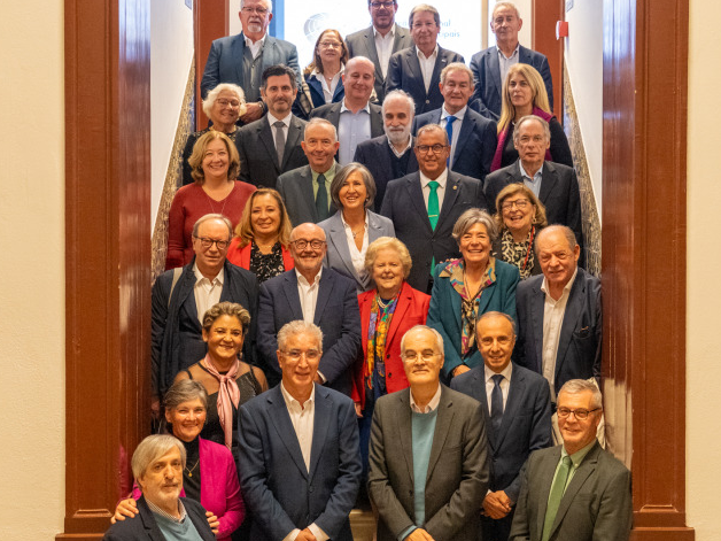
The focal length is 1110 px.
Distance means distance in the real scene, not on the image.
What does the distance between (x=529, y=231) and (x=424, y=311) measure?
698 millimetres

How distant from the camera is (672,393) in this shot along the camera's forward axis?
4357 millimetres

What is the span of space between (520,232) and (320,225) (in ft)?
3.13

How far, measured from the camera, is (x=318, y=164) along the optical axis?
5.63 m

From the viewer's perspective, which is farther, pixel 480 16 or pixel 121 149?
pixel 480 16

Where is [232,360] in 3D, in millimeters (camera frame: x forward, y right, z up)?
(4635, -537, -376)

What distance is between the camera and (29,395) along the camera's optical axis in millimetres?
4320

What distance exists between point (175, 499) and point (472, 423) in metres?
1.21

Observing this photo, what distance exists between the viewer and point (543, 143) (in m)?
5.58

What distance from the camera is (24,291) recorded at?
4.32 m

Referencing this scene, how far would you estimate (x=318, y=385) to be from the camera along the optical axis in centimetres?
448

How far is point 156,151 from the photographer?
6.25 m

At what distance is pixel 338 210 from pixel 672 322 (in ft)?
5.81

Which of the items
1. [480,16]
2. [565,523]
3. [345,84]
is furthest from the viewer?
[480,16]

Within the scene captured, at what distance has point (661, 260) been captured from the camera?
4.36 metres

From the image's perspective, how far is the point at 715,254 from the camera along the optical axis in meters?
4.37

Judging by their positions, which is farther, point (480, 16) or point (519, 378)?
point (480, 16)

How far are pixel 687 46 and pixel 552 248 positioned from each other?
0.99 metres

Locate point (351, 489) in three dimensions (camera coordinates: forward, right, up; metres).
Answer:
(4.34, -0.03, -0.86)

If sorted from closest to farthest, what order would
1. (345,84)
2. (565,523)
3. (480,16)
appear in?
(565,523), (345,84), (480,16)

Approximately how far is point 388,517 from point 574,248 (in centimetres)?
144

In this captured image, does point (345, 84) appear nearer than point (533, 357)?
No

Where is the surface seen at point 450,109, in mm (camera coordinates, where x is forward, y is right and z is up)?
(6106, 498, 888)
